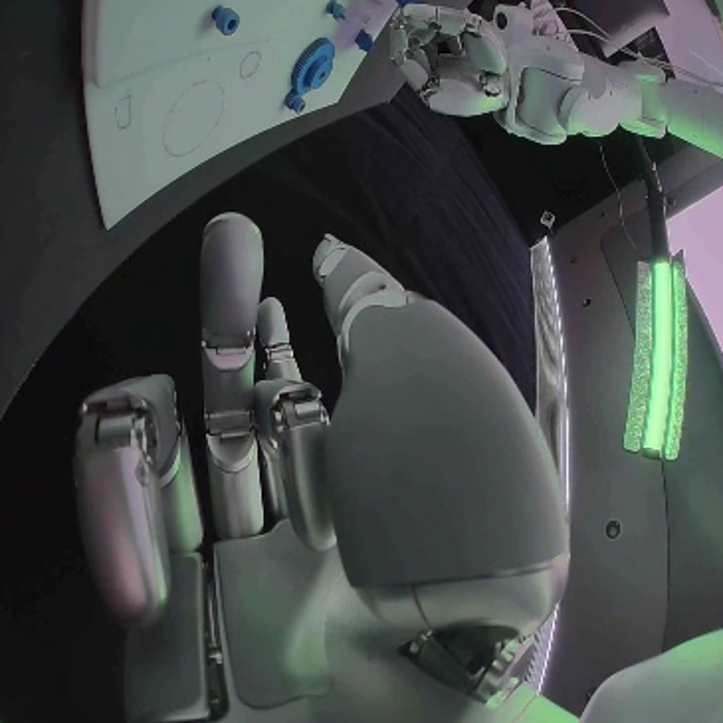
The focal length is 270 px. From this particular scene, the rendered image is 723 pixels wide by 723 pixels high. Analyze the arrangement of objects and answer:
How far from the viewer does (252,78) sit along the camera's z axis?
18.3cm

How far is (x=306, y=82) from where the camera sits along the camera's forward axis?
0.239 m

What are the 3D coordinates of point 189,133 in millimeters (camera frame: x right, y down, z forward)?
(-149, -159, 170)

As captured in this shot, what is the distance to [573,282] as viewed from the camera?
6.606 feet

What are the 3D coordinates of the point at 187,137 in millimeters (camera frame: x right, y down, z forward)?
(-152, -157, 171)

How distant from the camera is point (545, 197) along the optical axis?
95.11 inches

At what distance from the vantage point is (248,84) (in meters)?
0.185

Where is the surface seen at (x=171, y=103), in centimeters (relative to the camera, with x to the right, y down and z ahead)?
(-13.9, -15.3, 13.0)

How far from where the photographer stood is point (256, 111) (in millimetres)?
230

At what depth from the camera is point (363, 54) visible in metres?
0.311

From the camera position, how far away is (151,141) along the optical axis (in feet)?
0.454

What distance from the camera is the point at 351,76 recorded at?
343 millimetres
